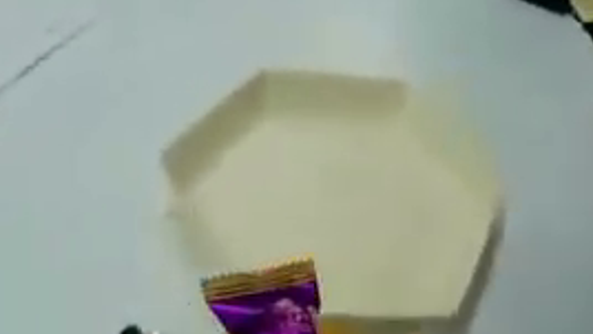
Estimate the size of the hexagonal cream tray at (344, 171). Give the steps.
True size ~ 21.1 cm
Edge pixels: (171, 179), (501, 210)
Size in the image = sqrt((501 - 171)**2 + (210 - 179)**2) = 331 px
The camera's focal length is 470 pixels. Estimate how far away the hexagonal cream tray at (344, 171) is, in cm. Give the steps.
Distance = focal length * true size / size in the image = 470 * 21.1 / 331 = 30.0 cm
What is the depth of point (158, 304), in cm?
25.7
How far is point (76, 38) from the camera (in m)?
0.444
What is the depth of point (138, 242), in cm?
28.4
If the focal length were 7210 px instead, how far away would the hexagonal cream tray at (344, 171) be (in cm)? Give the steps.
Distance = focal length * true size / size in the image = 7210 * 21.1 / 331 = 459.6 cm
